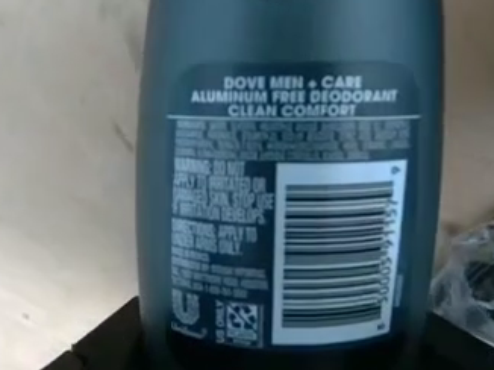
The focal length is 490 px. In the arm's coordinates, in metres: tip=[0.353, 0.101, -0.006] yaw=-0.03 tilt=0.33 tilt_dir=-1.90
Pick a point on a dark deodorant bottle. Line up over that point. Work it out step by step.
Dark deodorant bottle: pixel (291, 109)
Spot straight below the gripper: (269, 304)
Offset right in the image ≈ 0.000 m
Offset up in the image ≈ 0.057 m
Image right, in the arm's axes = (cos(yaw), sin(yaw)) = (cos(-0.03), sin(-0.03)) = (1.000, -0.030)
Image up, in the arm's axes = (-sin(yaw), cos(yaw)) = (0.030, 1.000)
Move = offset right × image right + offset up × image up = 0.000 × (1.000, -0.030) + 0.057 × (0.030, 1.000) = (0.002, 0.057) m
Goal = tip + move = (0.353, 0.101) + (0.002, 0.057) = (0.355, 0.158) m
Length of the move = √(0.002² + 0.057²) = 0.057 m
Already lined up (within 0.02 m)? 0.057 ≥ 0.02, so no
